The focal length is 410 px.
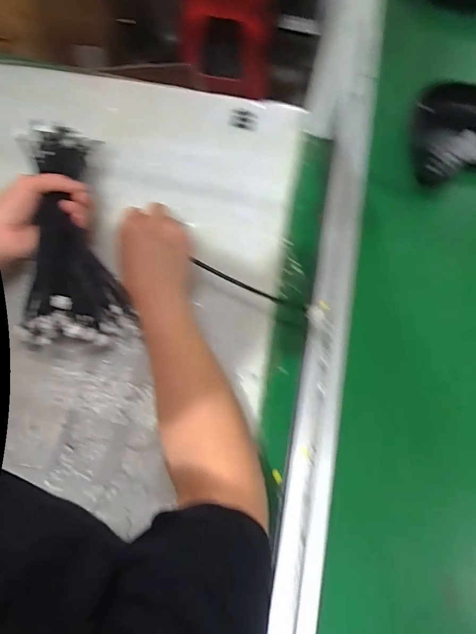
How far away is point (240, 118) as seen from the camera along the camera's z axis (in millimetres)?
600

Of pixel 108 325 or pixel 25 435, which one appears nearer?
pixel 25 435

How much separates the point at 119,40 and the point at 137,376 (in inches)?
55.44

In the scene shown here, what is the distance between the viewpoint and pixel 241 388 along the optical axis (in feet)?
1.38

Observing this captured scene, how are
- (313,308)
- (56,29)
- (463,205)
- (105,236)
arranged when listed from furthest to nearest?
(56,29) → (463,205) → (105,236) → (313,308)

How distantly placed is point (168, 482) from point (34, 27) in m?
1.65

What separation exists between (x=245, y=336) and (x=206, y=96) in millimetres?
391

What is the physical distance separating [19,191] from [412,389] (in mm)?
538

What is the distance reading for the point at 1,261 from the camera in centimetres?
43.2

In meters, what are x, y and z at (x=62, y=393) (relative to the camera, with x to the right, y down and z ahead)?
(-0.174, 0.076, 0.408)

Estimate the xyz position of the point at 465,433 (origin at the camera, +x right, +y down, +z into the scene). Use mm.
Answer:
(301, 154, 543)

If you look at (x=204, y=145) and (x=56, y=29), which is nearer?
(x=204, y=145)

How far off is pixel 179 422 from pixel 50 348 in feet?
0.57

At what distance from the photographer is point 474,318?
0.51m

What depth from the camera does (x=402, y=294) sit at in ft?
1.73

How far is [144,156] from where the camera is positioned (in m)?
0.56

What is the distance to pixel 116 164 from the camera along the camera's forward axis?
0.54 meters

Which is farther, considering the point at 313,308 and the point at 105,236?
the point at 105,236

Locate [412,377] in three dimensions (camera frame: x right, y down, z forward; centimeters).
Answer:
(23.8, 8.3, 55.9)

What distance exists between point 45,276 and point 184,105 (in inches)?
13.34

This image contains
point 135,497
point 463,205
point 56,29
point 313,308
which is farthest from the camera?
point 56,29

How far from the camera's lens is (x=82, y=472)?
37.5cm

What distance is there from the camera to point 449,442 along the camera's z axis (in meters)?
0.55
